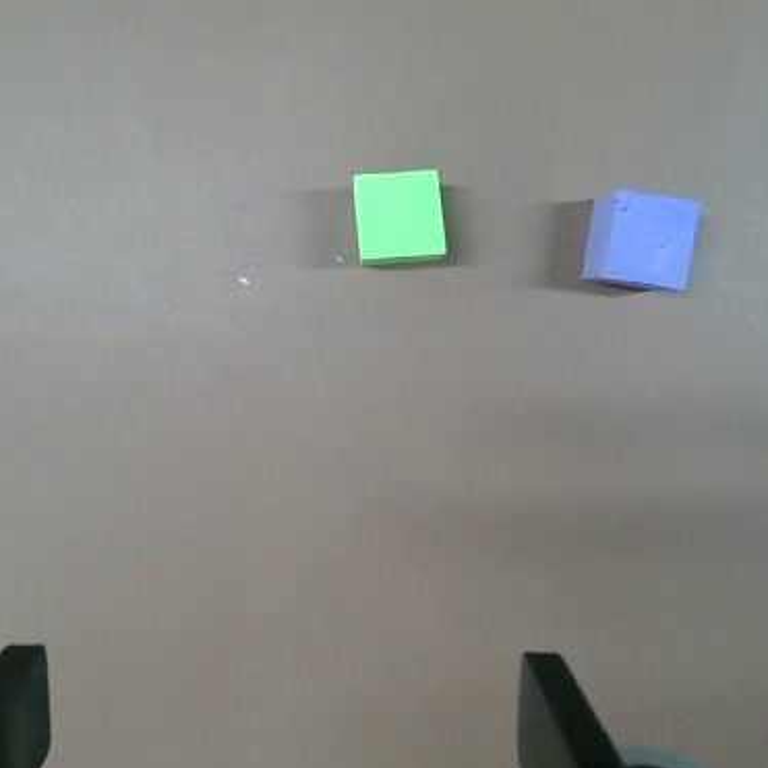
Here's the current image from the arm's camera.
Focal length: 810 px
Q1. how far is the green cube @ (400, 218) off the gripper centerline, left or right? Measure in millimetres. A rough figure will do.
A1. right 55 millimeters

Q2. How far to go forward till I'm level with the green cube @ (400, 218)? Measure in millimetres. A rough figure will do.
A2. around 417 millimeters

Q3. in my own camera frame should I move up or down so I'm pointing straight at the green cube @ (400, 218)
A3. up

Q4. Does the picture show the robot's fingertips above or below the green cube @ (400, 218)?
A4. below

